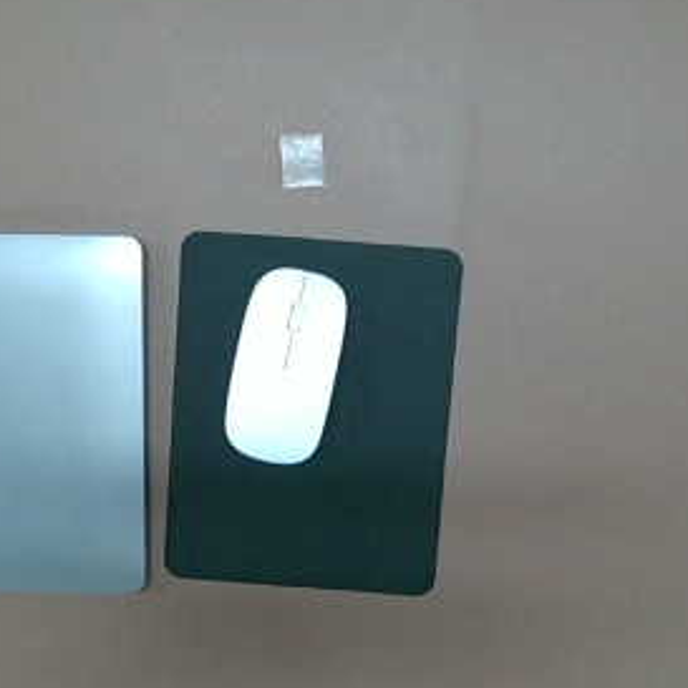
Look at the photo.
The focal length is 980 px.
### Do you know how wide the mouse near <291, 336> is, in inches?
Roughly 2.3 inches

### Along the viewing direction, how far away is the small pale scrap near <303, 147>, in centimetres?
Roughly 55.7 centimetres

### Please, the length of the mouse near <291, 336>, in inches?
Roughly 4.5 inches

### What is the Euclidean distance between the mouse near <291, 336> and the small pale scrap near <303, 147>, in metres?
Roughly 0.108 metres

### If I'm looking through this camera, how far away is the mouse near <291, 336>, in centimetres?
Roughly 57.0 centimetres

